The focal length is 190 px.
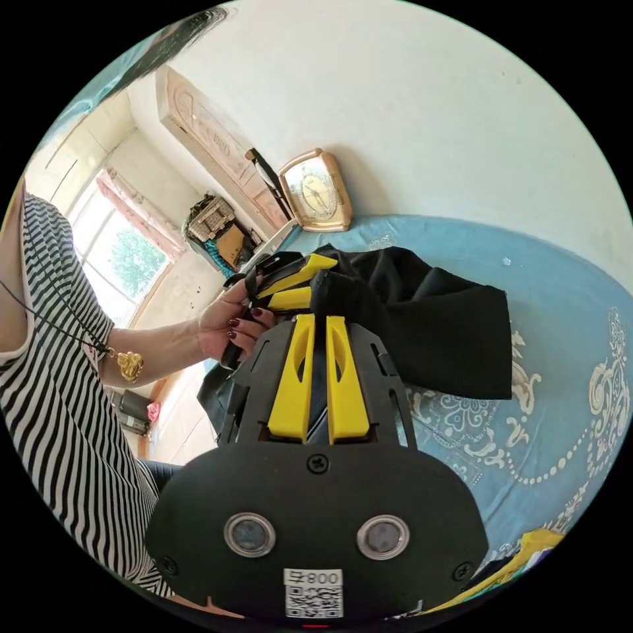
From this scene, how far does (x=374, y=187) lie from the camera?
0.612 m

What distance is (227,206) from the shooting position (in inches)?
73.43

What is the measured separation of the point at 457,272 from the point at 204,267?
10.928 ft

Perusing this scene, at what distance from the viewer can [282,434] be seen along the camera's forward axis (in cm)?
5.8

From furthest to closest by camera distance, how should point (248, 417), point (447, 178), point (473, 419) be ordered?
point (447, 178), point (473, 419), point (248, 417)

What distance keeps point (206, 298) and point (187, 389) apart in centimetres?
157.5

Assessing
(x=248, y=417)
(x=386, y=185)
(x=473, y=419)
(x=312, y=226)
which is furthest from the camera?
(x=312, y=226)

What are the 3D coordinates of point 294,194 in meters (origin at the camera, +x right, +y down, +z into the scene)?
(-0.143, -0.698, 0.888)

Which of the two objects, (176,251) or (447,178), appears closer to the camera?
(447,178)

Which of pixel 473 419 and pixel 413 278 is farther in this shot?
pixel 413 278

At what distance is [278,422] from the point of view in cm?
6.0

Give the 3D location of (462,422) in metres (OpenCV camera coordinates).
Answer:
(0.256, 0.182, 0.241)

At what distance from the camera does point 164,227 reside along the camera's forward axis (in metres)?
2.006

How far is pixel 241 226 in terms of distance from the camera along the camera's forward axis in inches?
90.63

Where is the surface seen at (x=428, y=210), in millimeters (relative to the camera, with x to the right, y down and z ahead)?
(393, -398, 533)

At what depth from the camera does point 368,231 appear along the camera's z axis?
2.278 ft

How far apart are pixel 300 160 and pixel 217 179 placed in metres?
1.543

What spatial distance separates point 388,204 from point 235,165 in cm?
150.4

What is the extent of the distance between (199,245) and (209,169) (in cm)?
100.9

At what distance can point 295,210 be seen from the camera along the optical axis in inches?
37.50

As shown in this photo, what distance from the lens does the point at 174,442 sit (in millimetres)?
1712

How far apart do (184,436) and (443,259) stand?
2.872m

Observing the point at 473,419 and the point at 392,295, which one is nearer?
the point at 473,419
